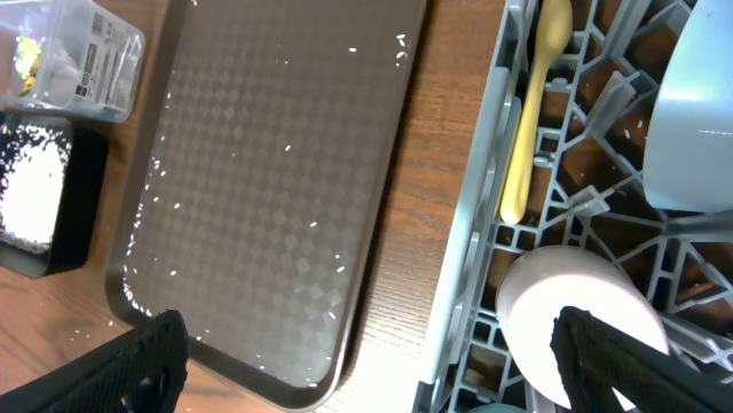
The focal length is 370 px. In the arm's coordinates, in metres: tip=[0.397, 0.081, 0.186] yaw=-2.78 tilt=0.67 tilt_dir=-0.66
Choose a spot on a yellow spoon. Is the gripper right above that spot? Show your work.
Yellow spoon: pixel (520, 170)
Spot straight below the gripper: (438, 300)
Error right in the image ≈ 0.040 m
Error up in the image ≈ 0.075 m
Image right, in the arm's axes = (cos(yaw), sin(yaw)) = (cos(-2.78), sin(-2.78)) = (-0.935, -0.354)
Image up, in the arm's axes = (-sin(yaw), cos(yaw)) = (0.354, -0.935)
Move = error right × image right + error up × image up = 0.040 × (-0.935, -0.354) + 0.075 × (0.354, -0.935) = (-0.011, -0.084) m
Goal = tip + move = (0.397, 0.081) + (-0.011, -0.084) = (0.386, -0.003) m
Distance to move = √((-0.011)² + (-0.084)²) = 0.085 m
Lined up (within 0.02 m)? 0.085 ≥ 0.02, so no
